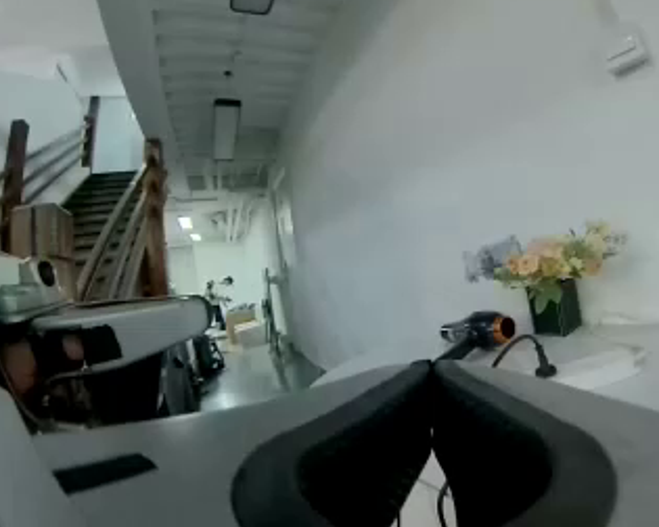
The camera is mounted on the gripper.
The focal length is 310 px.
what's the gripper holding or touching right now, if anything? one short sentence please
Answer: it doesn't seem to be holding anything, though the tips are right in front of a black handle or cord.
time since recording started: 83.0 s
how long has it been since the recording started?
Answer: 83.0 seconds
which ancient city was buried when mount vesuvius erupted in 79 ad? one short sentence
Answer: pompeii was buried by the eruption, along with nearby herculaneum.
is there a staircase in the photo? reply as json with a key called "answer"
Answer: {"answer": "yes"}
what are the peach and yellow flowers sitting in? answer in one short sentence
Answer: the flowers are in a dark, boxy pot.
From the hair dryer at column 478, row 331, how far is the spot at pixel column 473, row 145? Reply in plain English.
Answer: Somewhere around 23.3 in.
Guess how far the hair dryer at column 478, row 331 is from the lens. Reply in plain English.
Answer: Estimated at 26.3 in.
